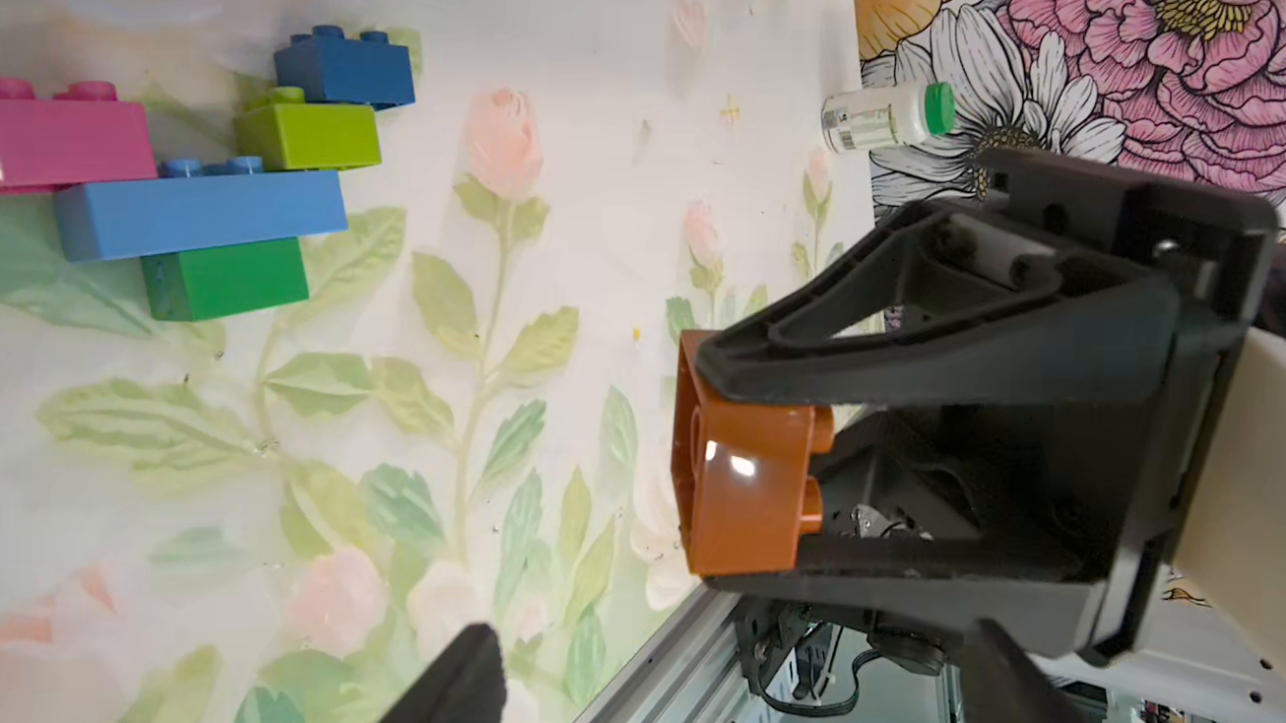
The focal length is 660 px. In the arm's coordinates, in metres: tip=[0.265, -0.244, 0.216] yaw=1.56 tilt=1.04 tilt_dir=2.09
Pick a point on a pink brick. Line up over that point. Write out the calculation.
Pink brick: pixel (52, 144)
Spot straight below the gripper: (195, 450)
Offset right in the picture ~ -0.036 m
Offset up in the picture ~ 0.083 m
Picture right, in the arm's axes = (cos(yaw), sin(yaw)) = (cos(1.56), sin(1.56)) = (0.011, 1.000)
Picture up, in the arm's axes = (-sin(yaw), cos(yaw)) = (-1.000, 0.011)
Move = offset right * picture right + offset up * picture up = -0.036 * (0.011, 1.000) + 0.083 * (-1.000, 0.011) = (-0.083, -0.035) m
New position = tip + move = (0.265, -0.244) + (-0.083, -0.035) = (0.182, -0.279) m
Length of the move = sqrt((-0.083)**2 + (-0.035)**2) = 0.090 m
Already lined up (within 0.02 m)? 0.090 >= 0.02, so no
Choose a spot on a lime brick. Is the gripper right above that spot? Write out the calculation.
Lime brick: pixel (309, 134)
Spot straight below the gripper: (195, 450)
Offset right in the picture ~ 0.024 m
Offset up in the picture ~ 0.095 m
Picture right, in the arm's axes = (cos(yaw), sin(yaw)) = (cos(1.56), sin(1.56)) = (0.011, 1.000)
Picture up, in the arm's axes = (-sin(yaw), cos(yaw)) = (-1.000, 0.011)
Move = offset right * picture right + offset up * picture up = 0.024 * (0.011, 1.000) + 0.095 * (-1.000, 0.011) = (-0.095, 0.025) m
New position = tip + move = (0.265, -0.244) + (-0.095, 0.025) = (0.170, -0.219) m
Length of the move = sqrt((-0.095)**2 + 0.025**2) = 0.098 m
Lined up (within 0.02 m)? 0.098 >= 0.02, so no
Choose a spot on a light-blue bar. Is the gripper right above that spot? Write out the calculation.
Light-blue bar: pixel (203, 212)
Spot straight below the gripper: (195, 450)
Offset right in the picture ~ -0.006 m
Offset up in the picture ~ 0.069 m
Picture right, in the arm's axes = (cos(yaw), sin(yaw)) = (cos(1.56), sin(1.56)) = (0.011, 1.000)
Picture up, in the arm's axes = (-sin(yaw), cos(yaw)) = (-1.000, 0.011)
Move = offset right * picture right + offset up * picture up = -0.006 * (0.011, 1.000) + 0.069 * (-1.000, 0.011) = (-0.069, -0.005) m
New position = tip + move = (0.265, -0.244) + (-0.069, -0.005) = (0.196, -0.249) m
Length of the move = sqrt((-0.069)**2 + (-0.005)**2) = 0.069 m
Lined up (within 0.02 m)? 0.069 >= 0.02, so no
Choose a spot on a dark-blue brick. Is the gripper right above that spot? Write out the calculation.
Dark-blue brick: pixel (344, 66)
Spot straight below the gripper: (195, 450)
Offset right in the picture ~ 0.035 m
Offset up in the picture ~ 0.118 m
Picture right, in the arm's axes = (cos(yaw), sin(yaw)) = (cos(1.56), sin(1.56)) = (0.011, 1.000)
Picture up, in the arm's axes = (-sin(yaw), cos(yaw)) = (-1.000, 0.011)
Move = offset right * picture right + offset up * picture up = 0.035 * (0.011, 1.000) + 0.118 * (-1.000, 0.011) = (-0.118, 0.036) m
New position = tip + move = (0.265, -0.244) + (-0.118, 0.036) = (0.147, -0.208) m
Length of the move = sqrt((-0.118)**2 + 0.036**2) = 0.123 m
Lined up (within 0.02 m)? 0.123 >= 0.02, so no
